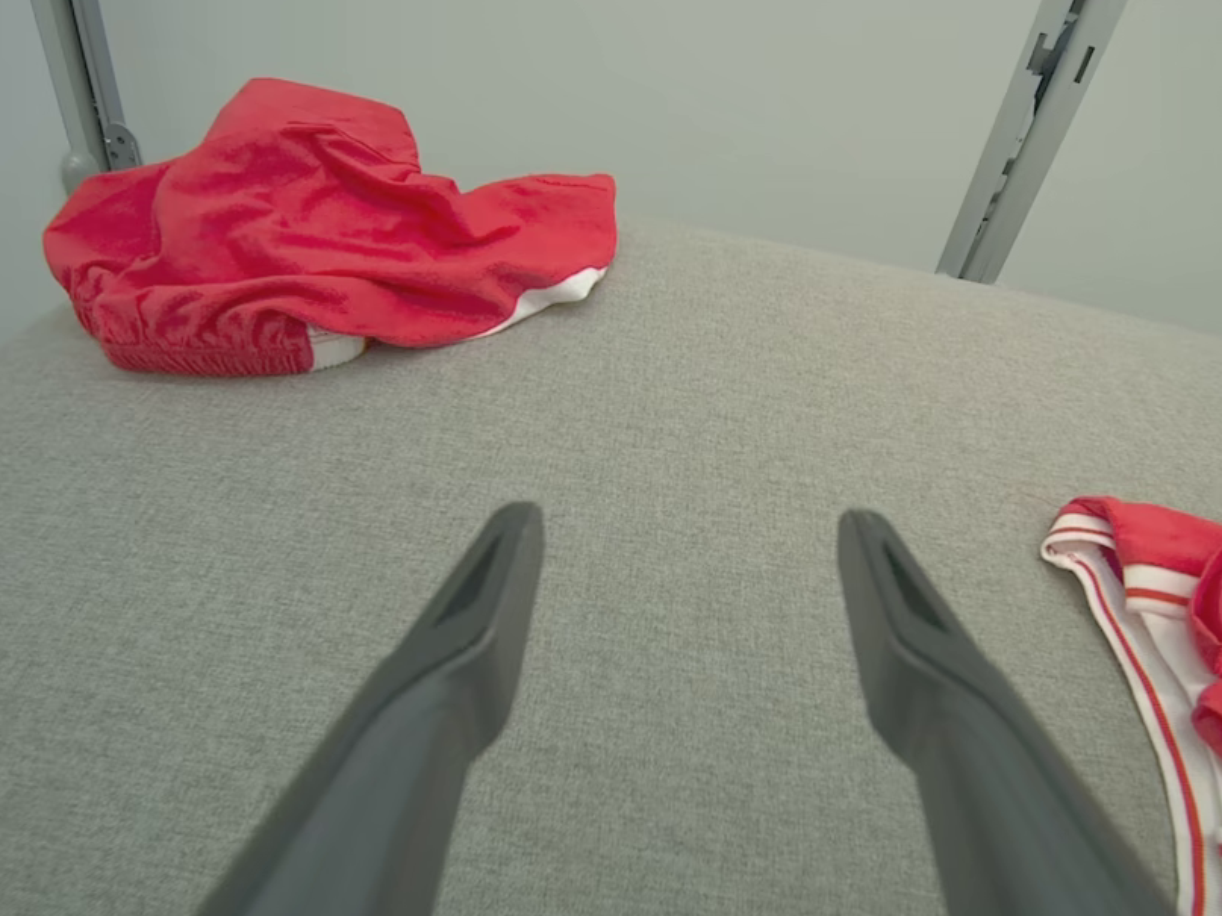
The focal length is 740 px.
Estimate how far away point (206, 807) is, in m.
0.18
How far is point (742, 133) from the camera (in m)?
0.81
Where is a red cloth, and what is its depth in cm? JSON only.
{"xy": [253, 241], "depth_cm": 29.8}
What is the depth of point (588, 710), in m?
0.21
